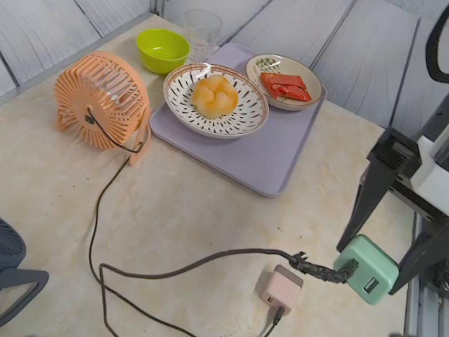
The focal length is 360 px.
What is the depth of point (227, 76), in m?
0.720
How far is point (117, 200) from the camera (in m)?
0.511
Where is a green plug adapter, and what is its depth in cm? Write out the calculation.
Position in the image: (375, 274)
Endpoints: (351, 287), (384, 251)
Span in the image = √((384 - 351)² + (287 - 251)²) = 49 px
True span ≈ 3.6 cm
Distance = focal length · true span / span in the image = 360 · 3.6 / 49 = 26.4 cm
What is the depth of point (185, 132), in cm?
62.1
